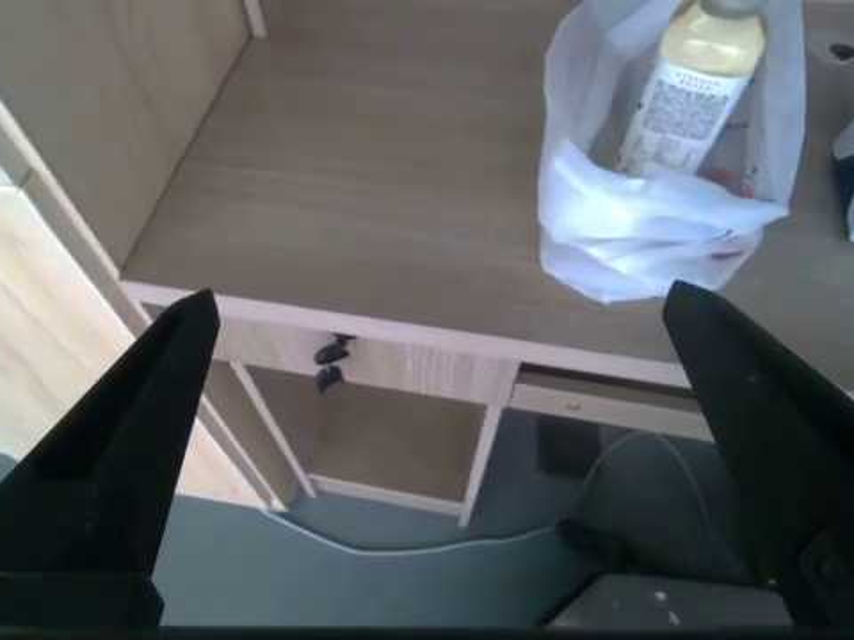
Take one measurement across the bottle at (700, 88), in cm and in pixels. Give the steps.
Real size ≈ 5.4 cm
Opposite edges: (653, 71), (736, 102)
Apparent size = √((736 - 653)² + (102 - 71)²) = 89 px
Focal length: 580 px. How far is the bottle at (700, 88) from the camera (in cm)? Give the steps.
Distance from the camera = focal length × real size / apparent size = 580 × 5.4 / 89 = 35.2 cm
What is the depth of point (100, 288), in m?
0.416
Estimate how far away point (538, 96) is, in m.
0.514
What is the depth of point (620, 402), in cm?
46.5
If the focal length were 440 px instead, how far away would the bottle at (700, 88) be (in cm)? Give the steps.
Distance from the camera = focal length × real size / apparent size = 440 × 5.4 / 89 = 26.7 cm
